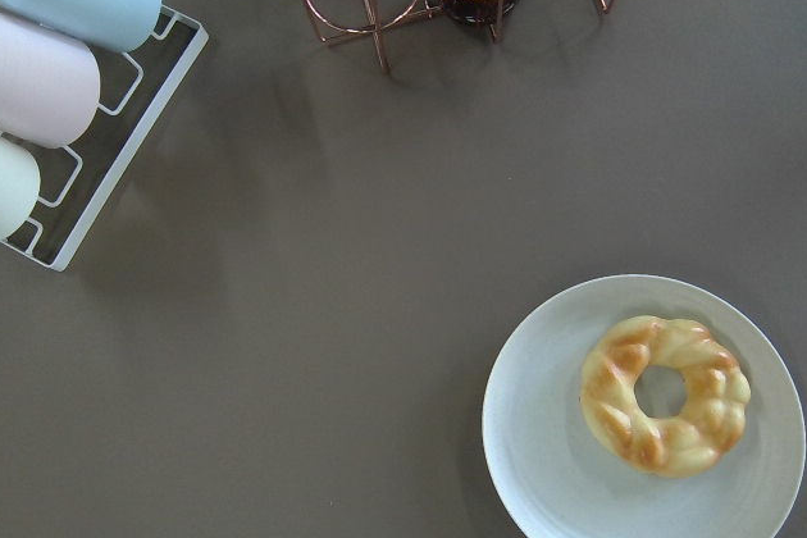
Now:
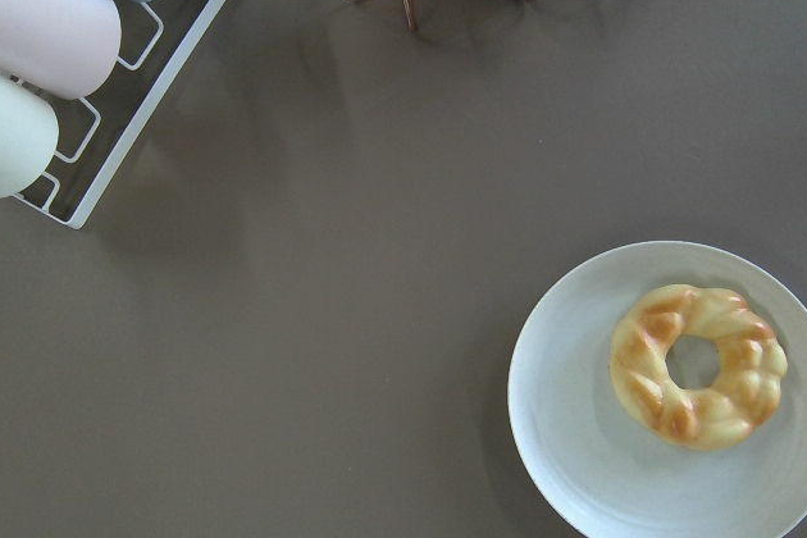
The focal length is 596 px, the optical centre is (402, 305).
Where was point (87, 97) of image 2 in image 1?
[70, 145]
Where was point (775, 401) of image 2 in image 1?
[740, 429]
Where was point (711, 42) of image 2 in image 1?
[672, 81]
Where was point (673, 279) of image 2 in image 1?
[640, 311]
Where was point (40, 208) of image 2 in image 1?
[24, 252]
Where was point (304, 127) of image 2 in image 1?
[281, 168]
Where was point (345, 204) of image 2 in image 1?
[322, 242]
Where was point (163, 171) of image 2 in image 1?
[144, 212]
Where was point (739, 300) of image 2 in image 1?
[703, 330]
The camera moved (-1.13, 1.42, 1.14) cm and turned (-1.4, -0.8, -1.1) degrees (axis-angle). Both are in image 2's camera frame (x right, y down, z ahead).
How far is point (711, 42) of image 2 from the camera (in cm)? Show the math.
Same point in image 1: (672, 81)
Lens distortion: small
Without the rotation = (672, 81) rotated by (1.4, 0.8, 1.1) degrees = (689, 68)
Parallax in y = 68 − 42 = 26 px
Pixels from centre = 68 − 305 = -237 px
Depth = (focal length × move down − pixels from centre × move ahead) / parallax = (596 × 1.42 − (-237) × 1.14) / 26 = (846.32 − (-270.18)) / 26 = 1116.5 / 26 = 42.9 cm
